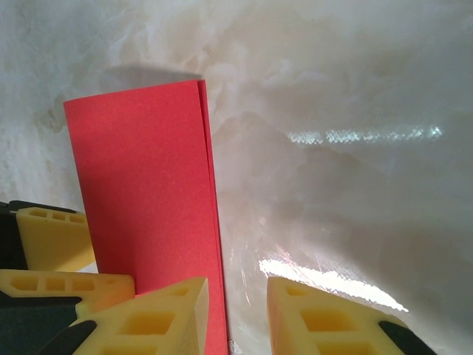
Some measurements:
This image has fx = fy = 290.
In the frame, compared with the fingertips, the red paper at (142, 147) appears higher.
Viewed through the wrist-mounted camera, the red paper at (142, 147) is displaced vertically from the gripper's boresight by 2.4 cm up.
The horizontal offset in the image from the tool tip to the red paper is 4.8 cm to the left.
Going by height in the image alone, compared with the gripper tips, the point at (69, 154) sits higher.
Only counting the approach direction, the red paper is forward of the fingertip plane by 6.9 cm.
